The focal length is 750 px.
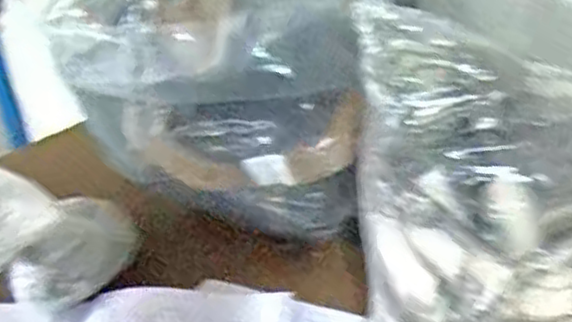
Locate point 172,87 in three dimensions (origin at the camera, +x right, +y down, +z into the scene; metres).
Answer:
(-0.095, -0.061, 0.641)

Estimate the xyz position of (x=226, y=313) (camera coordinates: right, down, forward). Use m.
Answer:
(-0.049, 0.125, 0.611)

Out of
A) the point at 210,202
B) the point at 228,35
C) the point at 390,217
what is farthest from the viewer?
the point at 210,202

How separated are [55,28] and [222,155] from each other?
203 millimetres

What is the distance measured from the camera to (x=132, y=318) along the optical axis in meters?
0.61

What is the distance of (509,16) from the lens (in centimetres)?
72.1

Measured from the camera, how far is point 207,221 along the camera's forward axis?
0.68 metres

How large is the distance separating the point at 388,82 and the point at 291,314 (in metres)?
0.21

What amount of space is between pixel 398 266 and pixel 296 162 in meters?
0.15

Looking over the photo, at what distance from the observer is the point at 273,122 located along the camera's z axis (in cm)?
64.1

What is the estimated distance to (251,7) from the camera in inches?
24.28

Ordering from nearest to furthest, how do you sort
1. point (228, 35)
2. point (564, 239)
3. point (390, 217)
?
point (564, 239) → point (390, 217) → point (228, 35)

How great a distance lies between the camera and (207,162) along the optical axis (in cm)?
66.4

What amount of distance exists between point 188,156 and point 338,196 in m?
0.14

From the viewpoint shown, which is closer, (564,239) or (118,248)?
(564,239)

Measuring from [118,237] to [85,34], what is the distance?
185 mm

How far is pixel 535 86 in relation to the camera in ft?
1.59

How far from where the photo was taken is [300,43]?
2.016 ft

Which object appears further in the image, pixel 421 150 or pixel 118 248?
pixel 118 248

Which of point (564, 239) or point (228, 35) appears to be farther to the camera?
point (228, 35)

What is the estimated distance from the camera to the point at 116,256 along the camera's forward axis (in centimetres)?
64.6

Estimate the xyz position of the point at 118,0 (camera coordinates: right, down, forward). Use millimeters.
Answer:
(-143, -137, 661)

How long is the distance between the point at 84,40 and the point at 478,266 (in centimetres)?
40.5
